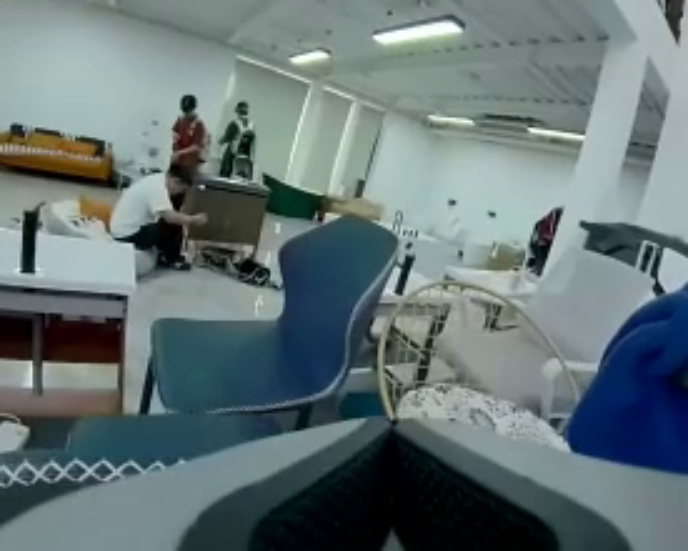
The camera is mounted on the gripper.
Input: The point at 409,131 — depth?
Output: Approx. 18.4 ft
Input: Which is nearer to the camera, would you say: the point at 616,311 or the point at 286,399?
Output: The point at 286,399
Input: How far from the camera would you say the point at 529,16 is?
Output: Approx. 8.0 ft
